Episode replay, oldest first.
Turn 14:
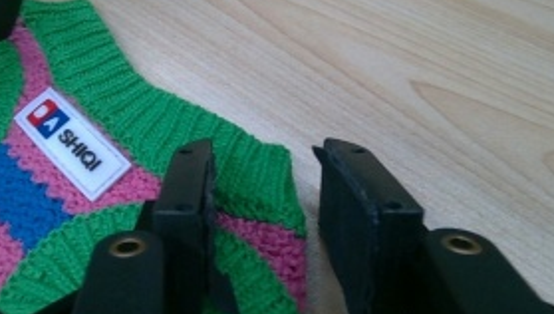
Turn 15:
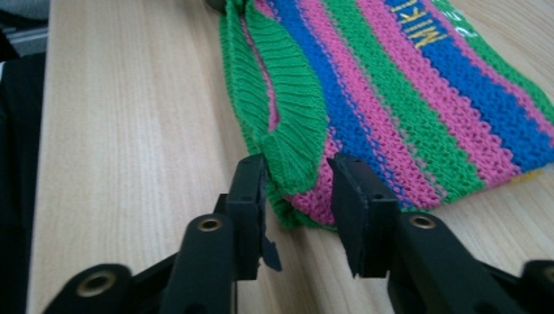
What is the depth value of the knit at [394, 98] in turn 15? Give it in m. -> 0.122
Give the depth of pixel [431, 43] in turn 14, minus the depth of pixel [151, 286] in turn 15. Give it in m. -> 0.082
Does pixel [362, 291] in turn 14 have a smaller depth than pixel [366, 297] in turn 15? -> yes
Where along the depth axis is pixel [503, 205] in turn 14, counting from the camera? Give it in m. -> 0.117
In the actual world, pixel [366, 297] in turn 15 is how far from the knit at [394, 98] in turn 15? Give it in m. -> 0.081
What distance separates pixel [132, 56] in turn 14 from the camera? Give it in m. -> 0.140
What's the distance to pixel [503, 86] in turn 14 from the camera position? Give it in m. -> 0.134
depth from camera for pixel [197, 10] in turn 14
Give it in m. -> 0.149
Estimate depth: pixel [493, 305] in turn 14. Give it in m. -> 0.057
